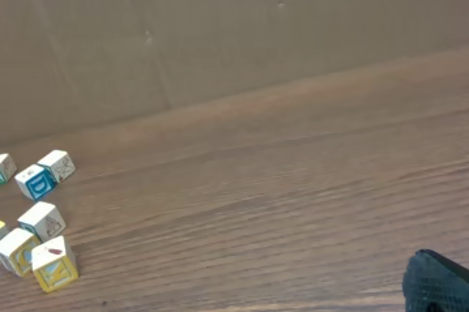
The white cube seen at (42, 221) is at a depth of 42.9 cm.
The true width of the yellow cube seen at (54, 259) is 3.4 cm.
